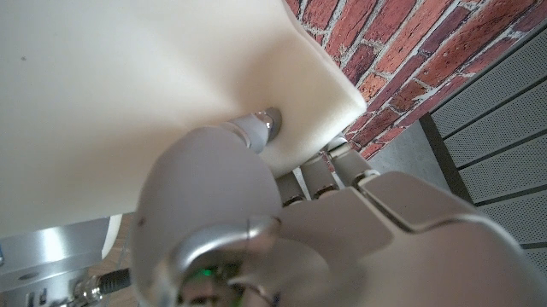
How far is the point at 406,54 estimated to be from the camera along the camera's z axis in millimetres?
415

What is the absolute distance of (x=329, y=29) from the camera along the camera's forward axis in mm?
370

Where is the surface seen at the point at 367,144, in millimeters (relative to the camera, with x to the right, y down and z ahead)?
(359, -48, 690)

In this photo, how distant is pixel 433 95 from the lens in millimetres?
513

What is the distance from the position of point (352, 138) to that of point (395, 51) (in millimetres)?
288

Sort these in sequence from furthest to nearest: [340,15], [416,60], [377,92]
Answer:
[377,92]
[416,60]
[340,15]

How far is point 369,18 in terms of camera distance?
0.357m

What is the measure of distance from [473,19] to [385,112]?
0.763 feet

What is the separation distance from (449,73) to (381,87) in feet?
0.500

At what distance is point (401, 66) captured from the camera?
44.1 centimetres

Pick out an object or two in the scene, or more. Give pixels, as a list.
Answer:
- foam (129, 78)

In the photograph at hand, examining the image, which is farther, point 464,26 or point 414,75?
point 414,75

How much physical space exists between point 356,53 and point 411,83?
0.185 meters

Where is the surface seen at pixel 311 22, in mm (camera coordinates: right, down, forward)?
(80, -237, 360)

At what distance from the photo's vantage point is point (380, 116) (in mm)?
573

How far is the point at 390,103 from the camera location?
0.534 m

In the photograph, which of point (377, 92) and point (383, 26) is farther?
point (377, 92)

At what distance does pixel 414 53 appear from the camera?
0.414 metres
